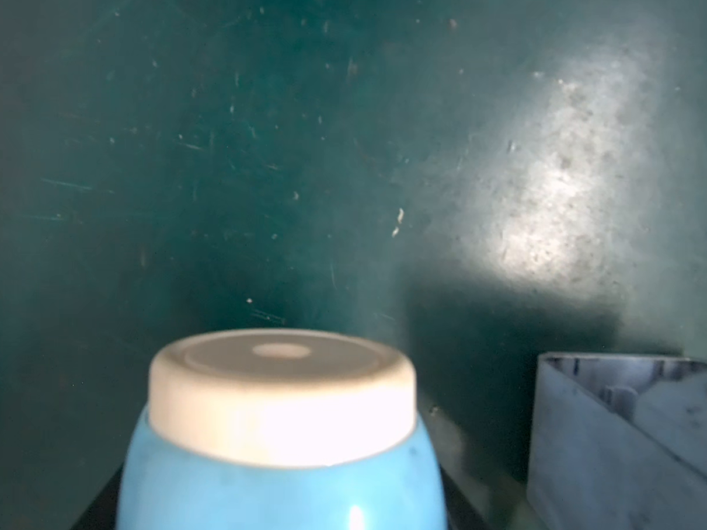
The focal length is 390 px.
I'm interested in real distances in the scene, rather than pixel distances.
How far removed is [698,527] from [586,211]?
8.2cm

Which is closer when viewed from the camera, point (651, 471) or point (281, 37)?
point (651, 471)

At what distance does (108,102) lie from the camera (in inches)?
4.34

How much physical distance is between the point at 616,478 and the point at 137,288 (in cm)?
13.7

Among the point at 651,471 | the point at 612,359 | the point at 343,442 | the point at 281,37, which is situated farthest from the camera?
the point at 612,359

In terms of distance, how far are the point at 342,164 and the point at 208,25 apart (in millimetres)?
59

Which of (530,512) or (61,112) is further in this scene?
(530,512)

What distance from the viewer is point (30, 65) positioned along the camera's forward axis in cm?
10.4

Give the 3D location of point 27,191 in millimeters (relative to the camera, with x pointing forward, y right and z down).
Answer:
(109, -106, -22)

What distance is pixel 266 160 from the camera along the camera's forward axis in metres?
0.122

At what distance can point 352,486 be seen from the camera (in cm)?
6.2

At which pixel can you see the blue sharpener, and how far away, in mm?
(281,500), 57 mm

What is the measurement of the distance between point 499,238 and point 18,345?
164 millimetres

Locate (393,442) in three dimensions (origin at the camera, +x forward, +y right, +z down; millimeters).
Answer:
(69, 6, 28)

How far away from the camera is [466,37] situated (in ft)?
0.419

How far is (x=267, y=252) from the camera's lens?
126mm

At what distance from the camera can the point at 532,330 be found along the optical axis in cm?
14.5

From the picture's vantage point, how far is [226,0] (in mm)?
113
